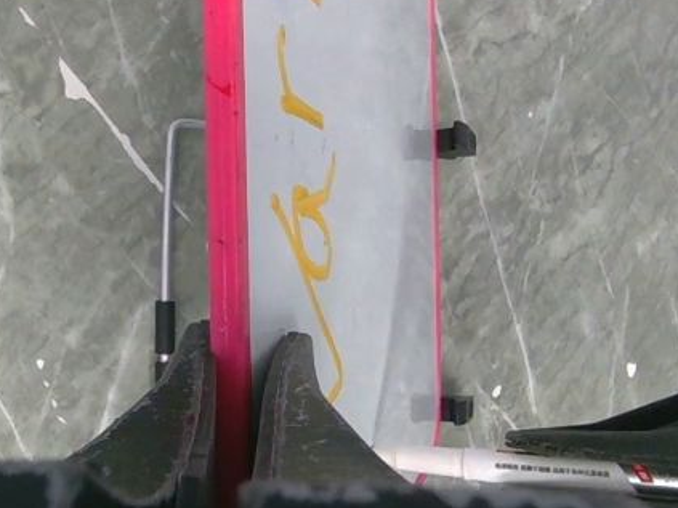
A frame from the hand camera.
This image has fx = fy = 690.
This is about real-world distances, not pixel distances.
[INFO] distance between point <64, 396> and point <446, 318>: 21.7 cm.
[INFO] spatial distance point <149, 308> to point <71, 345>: 4.2 cm.
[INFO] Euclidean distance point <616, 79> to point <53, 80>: 35.2 cm.
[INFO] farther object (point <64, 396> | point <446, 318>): Point <446, 318>.
